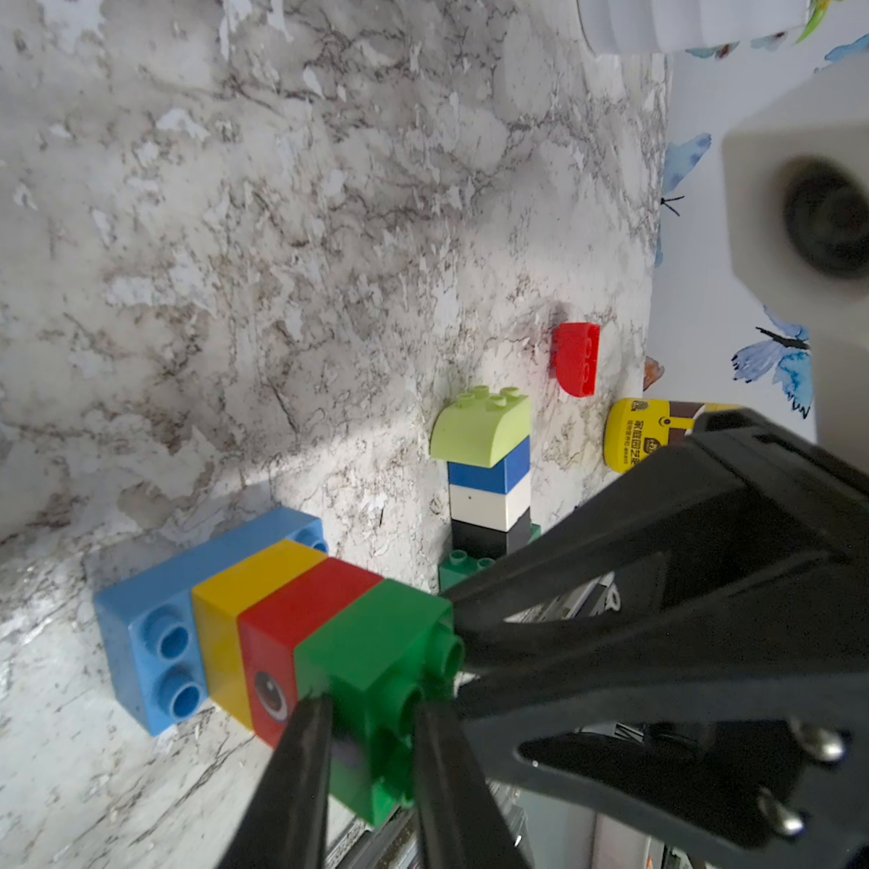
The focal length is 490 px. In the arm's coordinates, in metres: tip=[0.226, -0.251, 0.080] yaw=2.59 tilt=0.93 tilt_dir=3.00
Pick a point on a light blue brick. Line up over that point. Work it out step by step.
Light blue brick: pixel (147, 605)
Spot straight below the gripper: (283, 672)
Error right in the picture ≈ -0.015 m
Error up in the picture ≈ 0.011 m
Picture right, in the arm's axes = (cos(yaw), sin(yaw)) = (cos(2.59), sin(2.59)) = (-0.852, 0.524)
Picture up, in the arm's axes = (-sin(yaw), cos(yaw)) = (-0.524, -0.852)
Move = error right * picture right + error up * picture up = -0.015 * (-0.852, 0.524) + 0.011 * (-0.524, -0.852) = (0.007, -0.017) m
Target = tip + move = (0.226, -0.251) + (0.007, -0.017) = (0.233, -0.268) m
Length of the move = sqrt(0.007^2 + (-0.017)^2) = 0.018 m
Lined up before moving (within 0.02 m)? 0.018 < 0.02, so yes
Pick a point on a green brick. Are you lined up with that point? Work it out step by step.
Green brick: pixel (383, 656)
Spot straight below the gripper: (283, 672)
Error right in the picture ≈ 0.002 m
Error up in the picture ≈ 0.012 m
Picture right, in the arm's axes = (cos(yaw), sin(yaw)) = (cos(2.59), sin(2.59)) = (-0.852, 0.524)
Picture up, in the arm's axes = (-sin(yaw), cos(yaw)) = (-0.524, -0.852)
Move = error right * picture right + error up * picture up = 0.002 * (-0.852, 0.524) + 0.012 * (-0.524, -0.852) = (-0.008, -0.009) m
Target = tip + move = (0.226, -0.251) + (-0.008, -0.009) = (0.218, -0.260) m
Length of the move = sqrt((-0.008)^2 + (-0.009)^2) = 0.012 m
Lined up (within 0.02 m)? 0.012 < 0.02, so yes
